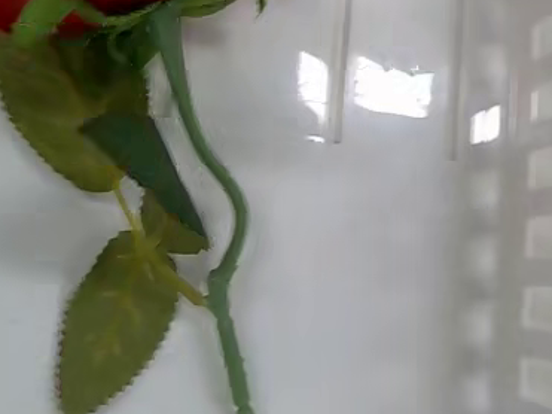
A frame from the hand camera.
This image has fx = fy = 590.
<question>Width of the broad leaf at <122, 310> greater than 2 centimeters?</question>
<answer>yes</answer>
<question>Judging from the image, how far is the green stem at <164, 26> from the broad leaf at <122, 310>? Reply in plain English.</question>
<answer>About 8.5 centimeters.</answer>
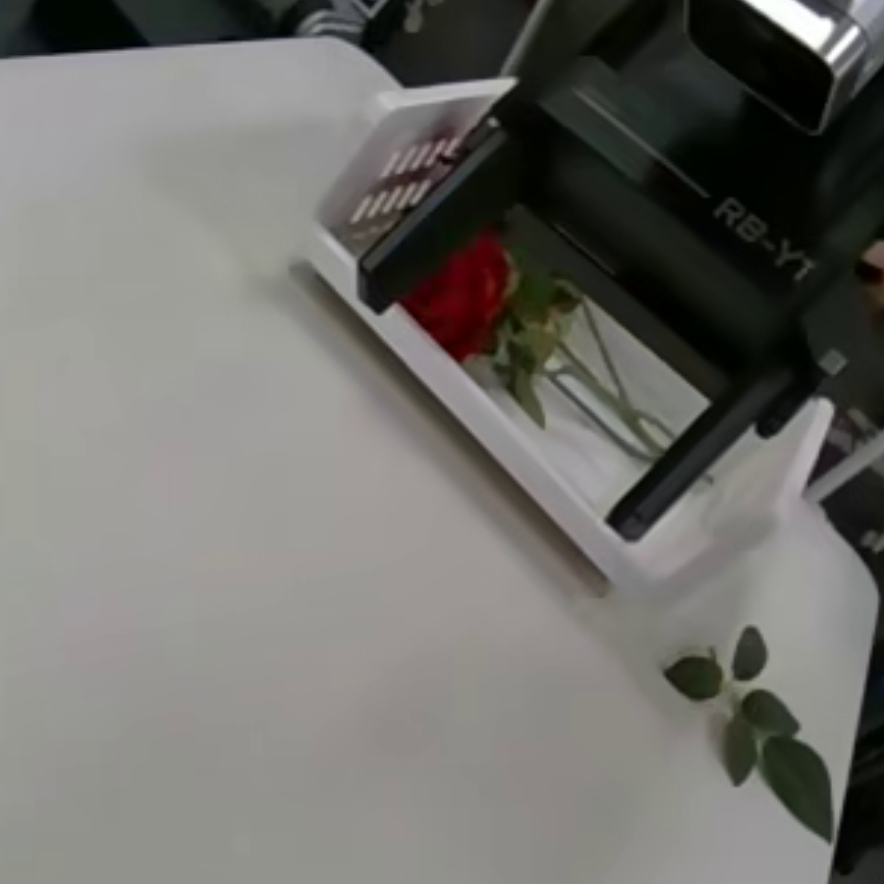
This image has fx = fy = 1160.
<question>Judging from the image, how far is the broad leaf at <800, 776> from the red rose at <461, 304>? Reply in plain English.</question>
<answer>About 38.4 centimeters.</answer>
